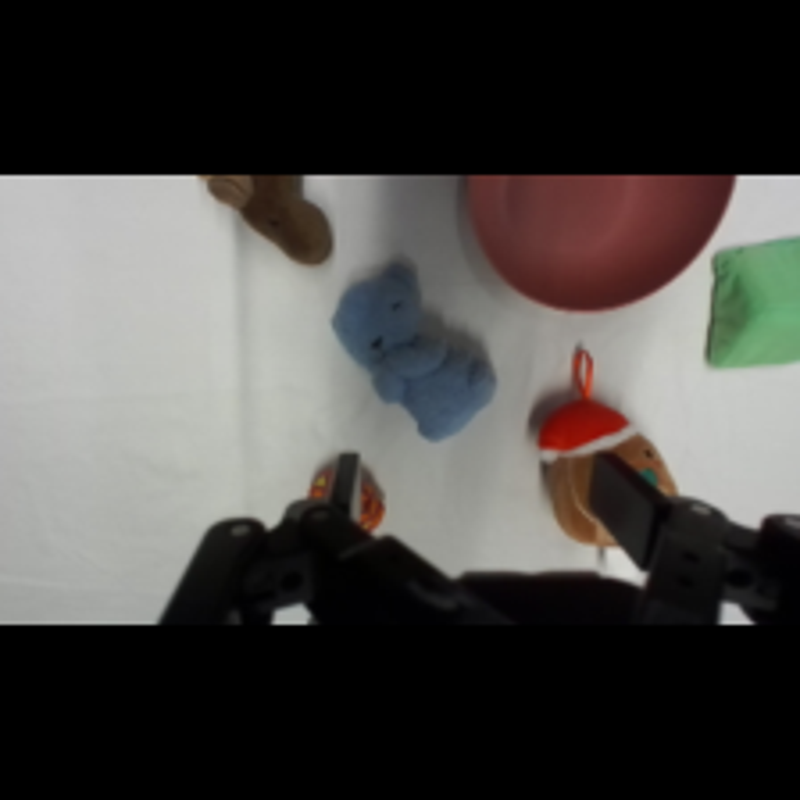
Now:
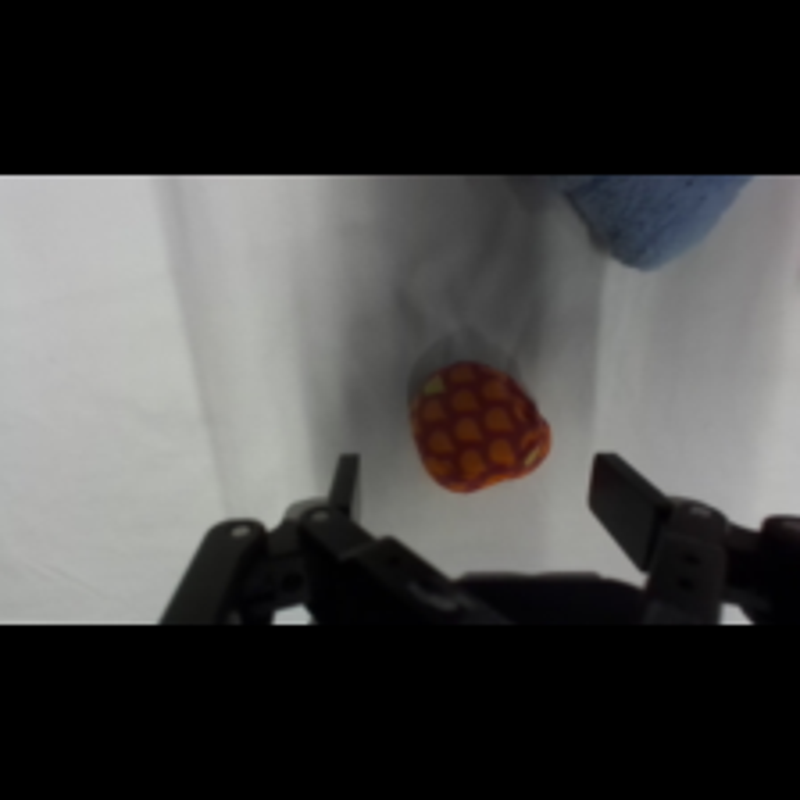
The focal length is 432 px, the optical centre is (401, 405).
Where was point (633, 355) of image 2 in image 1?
[438, 473]
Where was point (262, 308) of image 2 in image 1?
[237, 420]
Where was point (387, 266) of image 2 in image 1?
[310, 409]
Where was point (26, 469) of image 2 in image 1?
[73, 489]
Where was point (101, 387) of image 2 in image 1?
[132, 448]
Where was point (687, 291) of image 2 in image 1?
[466, 445]
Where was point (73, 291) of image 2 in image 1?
[127, 395]
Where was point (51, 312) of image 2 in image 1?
[111, 404]
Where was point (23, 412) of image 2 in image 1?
[79, 456]
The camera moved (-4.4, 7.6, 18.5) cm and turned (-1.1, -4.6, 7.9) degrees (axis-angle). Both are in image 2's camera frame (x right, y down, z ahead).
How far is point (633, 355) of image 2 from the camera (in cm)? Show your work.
Same point in image 1: (438, 473)
Lens distortion: small
Corrected for the turn = (438, 473) rotated by (1.1, 4.6, -7.9) degrees = (482, 457)
Shift in x = 482 - 633 = -151 px
Pixels from centre = 482 - 401 = 81 px
Depth = (focal length × move right - pixels from centre × move ahead) / shift = (432 × (-4.4) - 81 × 18.5) / (-151) = (-1900.8 - 1498.5) / (-151) = -3399.3 / (-151) = 22.5 cm
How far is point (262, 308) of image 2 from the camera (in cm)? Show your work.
Same point in image 1: (237, 420)
Lens distortion: small
Corrected for the turn = (237, 420) rotated by (1.1, 4.6, -7.9) degrees = (279, 431)
Shift in y = 431 - 308 = 123 px
Pixels from centre = 431 - 405 = 26 px
Depth = (focal length × move down - pixels from centre × move ahead) / shift = (432 × 7.6 - 26 × 18.5) / 123 = (3283.2 - 481) / 123 = 2802.2 / 123 = 22.8 cm
